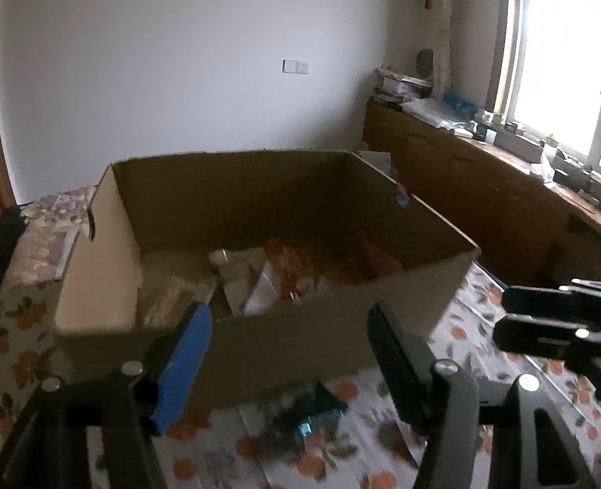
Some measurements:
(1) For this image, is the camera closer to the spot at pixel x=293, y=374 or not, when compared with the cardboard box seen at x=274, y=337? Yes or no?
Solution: no
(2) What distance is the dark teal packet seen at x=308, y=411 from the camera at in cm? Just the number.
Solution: 21.6
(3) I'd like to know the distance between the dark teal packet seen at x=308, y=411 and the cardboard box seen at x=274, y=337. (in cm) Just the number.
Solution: 9.6
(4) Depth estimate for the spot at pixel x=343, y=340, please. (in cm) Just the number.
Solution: 20.5
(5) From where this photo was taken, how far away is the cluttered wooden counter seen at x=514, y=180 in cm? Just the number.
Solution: 112.4
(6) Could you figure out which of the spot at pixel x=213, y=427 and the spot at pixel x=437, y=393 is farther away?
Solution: spot at pixel x=213, y=427
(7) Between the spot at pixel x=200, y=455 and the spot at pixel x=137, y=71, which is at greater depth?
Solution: spot at pixel x=137, y=71
